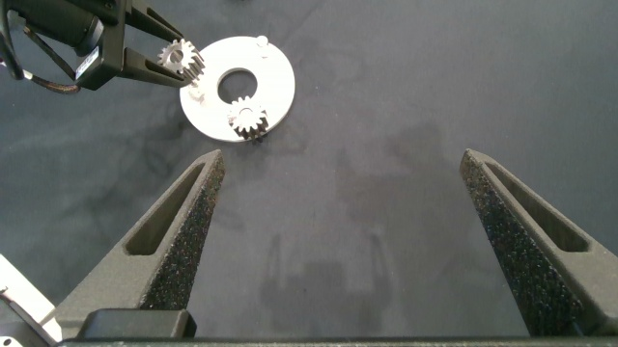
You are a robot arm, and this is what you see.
Could you tell me the width of the gear near (247, 120)?
A) 73mm
B) 23mm
C) 50mm
D) 34mm
Answer: C) 50mm
How far away from the viewer does the white disc sit?
A) 389mm
B) 688mm
Answer: A) 389mm
Using depth, how far is the white disc near (238, 53) from the gear near (247, 120)?
A) 110mm
B) 57mm
C) 213mm
Answer: A) 110mm
